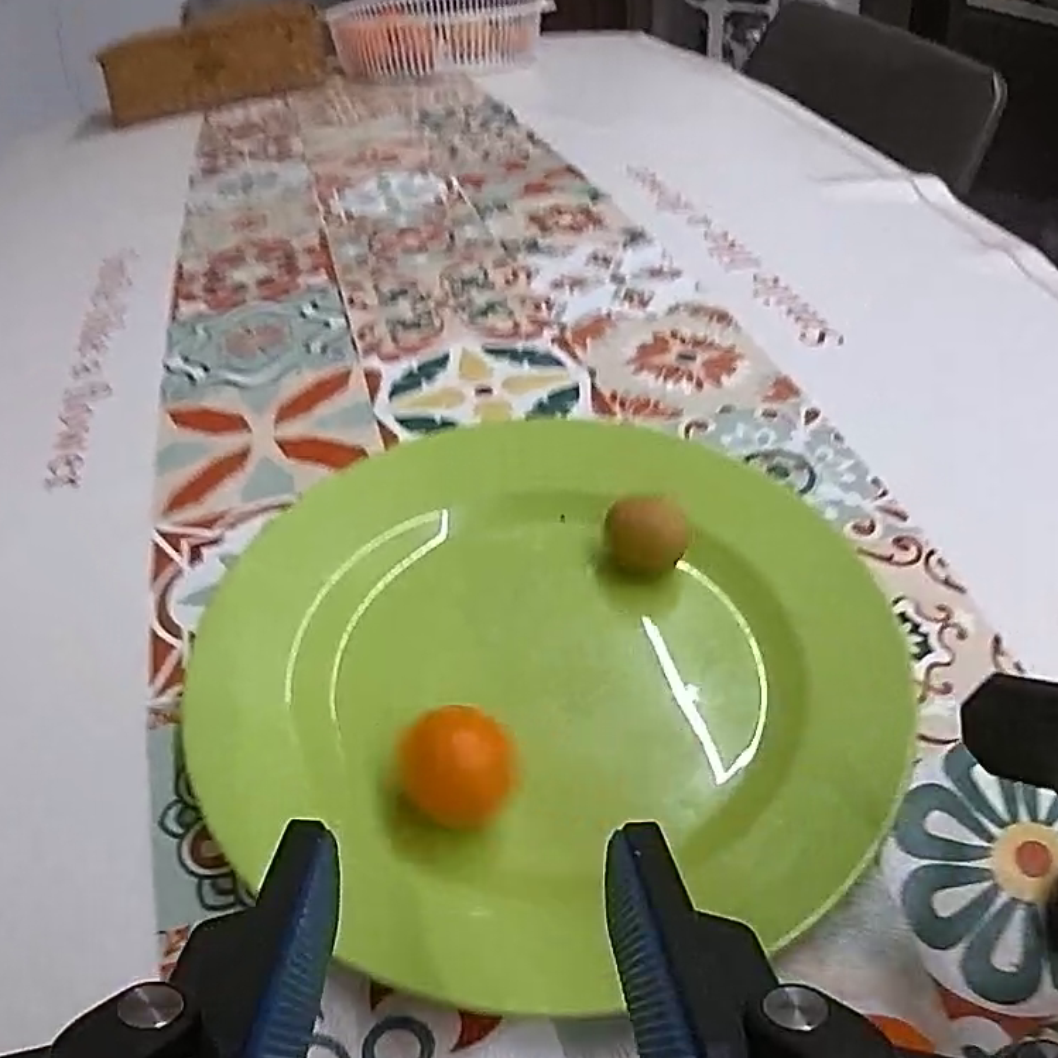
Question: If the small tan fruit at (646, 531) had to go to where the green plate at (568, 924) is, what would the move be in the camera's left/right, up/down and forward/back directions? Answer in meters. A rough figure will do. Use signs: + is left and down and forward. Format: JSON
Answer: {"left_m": 0.03, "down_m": 0.10, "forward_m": -0.08}

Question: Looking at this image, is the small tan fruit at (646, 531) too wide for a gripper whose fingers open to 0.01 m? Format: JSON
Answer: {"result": true}

